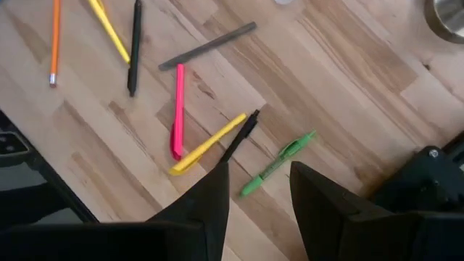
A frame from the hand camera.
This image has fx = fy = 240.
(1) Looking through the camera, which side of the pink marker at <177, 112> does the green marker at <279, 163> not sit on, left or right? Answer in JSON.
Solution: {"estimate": "left"}
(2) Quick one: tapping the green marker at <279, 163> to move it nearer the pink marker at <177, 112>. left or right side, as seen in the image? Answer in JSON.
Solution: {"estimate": "right"}
